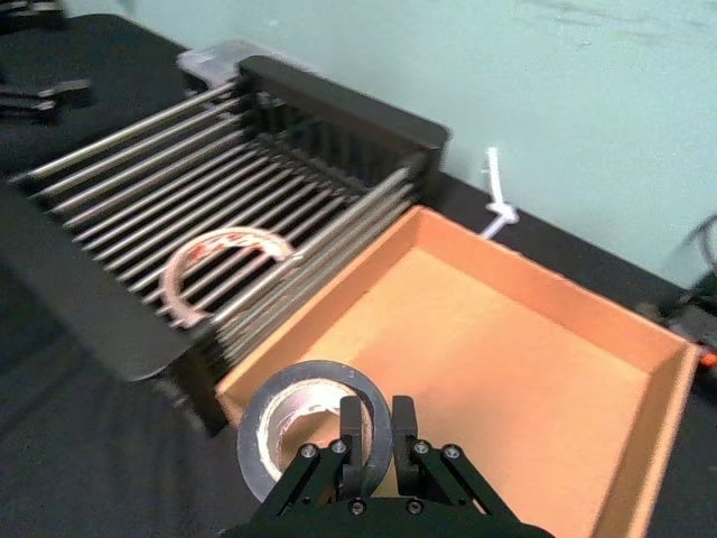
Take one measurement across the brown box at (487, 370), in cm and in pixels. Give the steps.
Real span ≈ 20.8 cm
Edge pixels: (305, 306), (673, 437)
Span in pixels = √((673 - 305)² + (437 - 306)²) = 391 px
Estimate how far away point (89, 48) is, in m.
0.627
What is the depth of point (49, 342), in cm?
29.7
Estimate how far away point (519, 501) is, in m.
0.235
